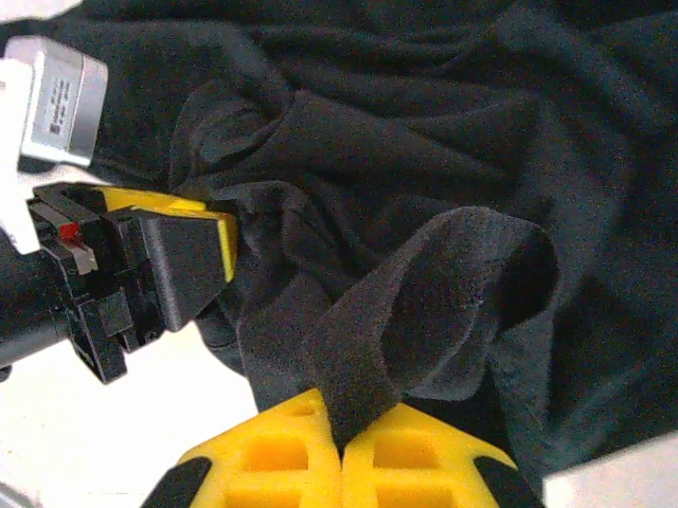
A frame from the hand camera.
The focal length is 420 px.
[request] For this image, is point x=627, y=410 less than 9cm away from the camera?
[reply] No.
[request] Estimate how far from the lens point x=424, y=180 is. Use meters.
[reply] 0.196m.
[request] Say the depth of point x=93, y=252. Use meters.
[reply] 0.168m.
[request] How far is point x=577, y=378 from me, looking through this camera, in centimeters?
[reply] 17.6cm.
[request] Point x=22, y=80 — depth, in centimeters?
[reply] 14.3cm.
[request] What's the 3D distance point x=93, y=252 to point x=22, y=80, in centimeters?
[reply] 6.5cm.
